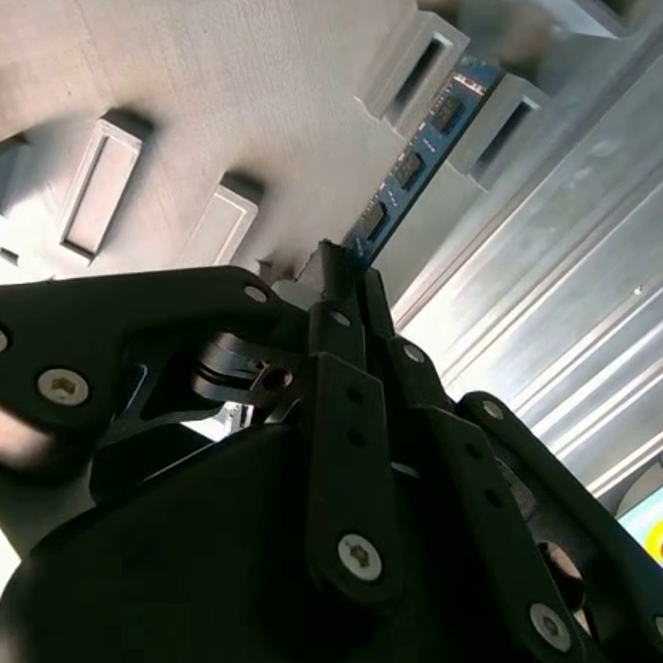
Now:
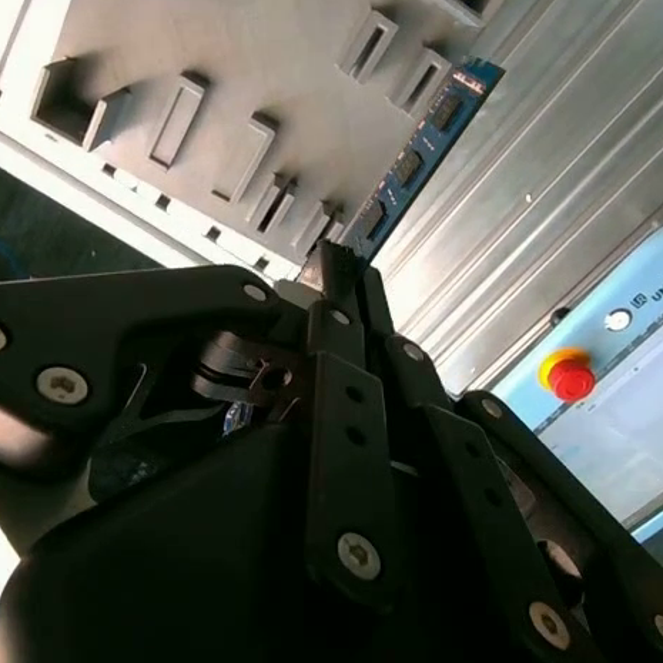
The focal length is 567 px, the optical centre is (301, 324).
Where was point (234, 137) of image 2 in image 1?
[195, 211]
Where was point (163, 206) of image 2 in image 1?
hidden
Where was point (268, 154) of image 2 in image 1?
[250, 234]
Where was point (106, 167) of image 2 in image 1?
[3, 252]
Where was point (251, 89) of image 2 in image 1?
[220, 136]
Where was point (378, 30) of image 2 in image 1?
[434, 44]
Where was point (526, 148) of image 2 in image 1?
[648, 224]
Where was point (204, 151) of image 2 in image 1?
[150, 230]
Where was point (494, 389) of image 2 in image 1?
hidden
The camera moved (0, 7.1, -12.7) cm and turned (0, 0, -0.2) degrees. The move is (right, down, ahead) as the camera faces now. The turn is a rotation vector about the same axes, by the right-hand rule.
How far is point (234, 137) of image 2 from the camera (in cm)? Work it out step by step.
Same point in image 1: (195, 211)
Lens distortion: small
With the camera's turn undone = (195, 211) rotated by (0, 0, 0.2) degrees = (195, 211)
Disparity in y = 211 − 137 = 74 px
Pixels from centre = 211 − 324 = -113 px
Depth = (focal length × move down − pixels from centre × move ahead) ÷ disparity = (567 × 7.1 − (-113) × (-12.7)) ÷ 74 = (4025.7 − 1435.1) ÷ 74 = 2590.6 ÷ 74 = 35.0 cm
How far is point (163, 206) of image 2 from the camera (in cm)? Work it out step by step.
Same point in image 1: hidden, so can't triangulate
Depth by eye ≈ 38.5 cm
